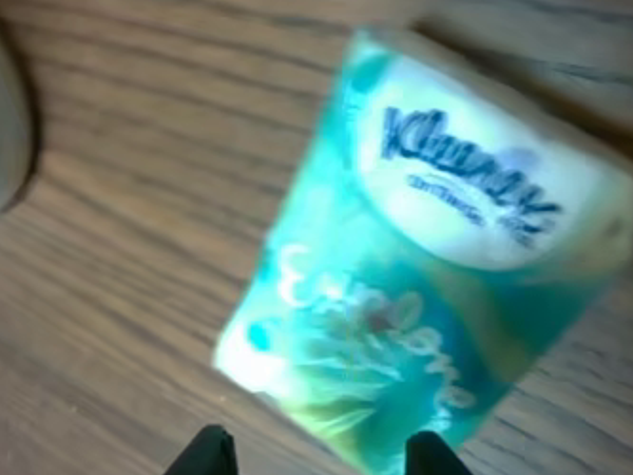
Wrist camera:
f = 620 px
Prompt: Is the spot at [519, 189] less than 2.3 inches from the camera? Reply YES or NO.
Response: NO.

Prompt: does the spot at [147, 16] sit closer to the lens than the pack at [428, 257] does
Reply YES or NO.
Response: NO.

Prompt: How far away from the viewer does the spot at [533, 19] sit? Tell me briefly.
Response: In this image, the depth of the spot at [533, 19] is roughly 4.1 inches.

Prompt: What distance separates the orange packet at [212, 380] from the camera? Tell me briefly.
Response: I can't see the orange packet here.

